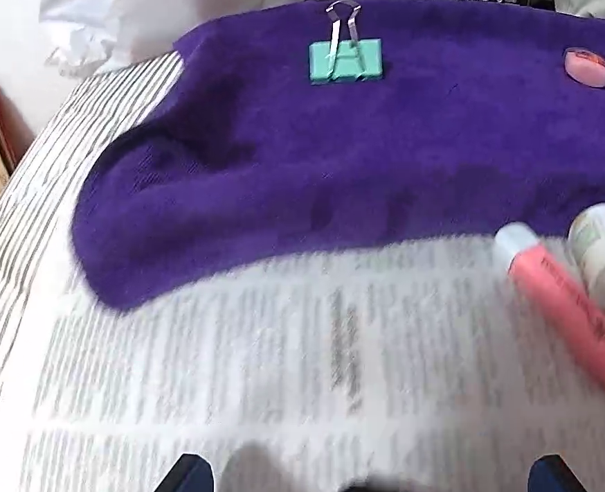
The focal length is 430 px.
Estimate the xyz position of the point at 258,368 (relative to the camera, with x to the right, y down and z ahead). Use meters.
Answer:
(-0.015, 0.041, 0.139)

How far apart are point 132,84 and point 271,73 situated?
13.5 centimetres

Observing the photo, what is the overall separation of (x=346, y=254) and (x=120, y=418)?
0.105 m

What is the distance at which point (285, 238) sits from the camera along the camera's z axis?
0.524 ft

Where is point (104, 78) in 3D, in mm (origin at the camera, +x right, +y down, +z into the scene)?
(-189, -166, 352)

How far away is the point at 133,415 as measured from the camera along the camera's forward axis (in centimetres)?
13.4

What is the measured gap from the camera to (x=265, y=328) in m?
0.150

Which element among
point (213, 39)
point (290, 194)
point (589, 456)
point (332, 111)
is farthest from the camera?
point (213, 39)

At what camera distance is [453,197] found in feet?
0.480

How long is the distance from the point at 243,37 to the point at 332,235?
195 millimetres

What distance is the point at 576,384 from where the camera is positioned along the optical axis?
0.116 m

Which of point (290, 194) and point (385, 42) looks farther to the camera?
point (385, 42)

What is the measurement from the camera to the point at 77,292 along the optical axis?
17.6 cm

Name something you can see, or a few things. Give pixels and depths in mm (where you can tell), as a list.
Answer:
- purple towel (377, 154)
- pink tube (574, 317): 123 mm
- newspaper (266, 362): 141 mm
- pink eraser (587, 67): 229 mm
- green binder clip (347, 59): 246 mm

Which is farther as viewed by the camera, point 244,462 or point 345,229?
point 345,229

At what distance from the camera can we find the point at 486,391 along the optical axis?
0.397ft

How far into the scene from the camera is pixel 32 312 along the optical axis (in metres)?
0.176

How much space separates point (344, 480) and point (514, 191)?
0.116 meters
